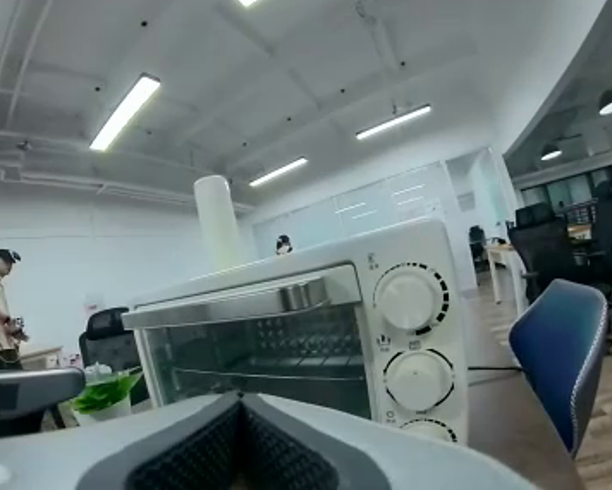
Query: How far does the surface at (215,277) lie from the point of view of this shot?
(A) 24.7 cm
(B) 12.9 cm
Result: A
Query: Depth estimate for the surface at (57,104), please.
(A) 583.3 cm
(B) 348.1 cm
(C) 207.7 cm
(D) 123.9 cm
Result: C
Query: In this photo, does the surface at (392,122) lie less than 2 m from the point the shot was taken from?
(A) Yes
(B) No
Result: B
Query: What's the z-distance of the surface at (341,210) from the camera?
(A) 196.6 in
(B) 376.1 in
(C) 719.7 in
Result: A
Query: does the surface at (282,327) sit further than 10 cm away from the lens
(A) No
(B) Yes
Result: B
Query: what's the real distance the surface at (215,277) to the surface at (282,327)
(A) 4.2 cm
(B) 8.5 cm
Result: B
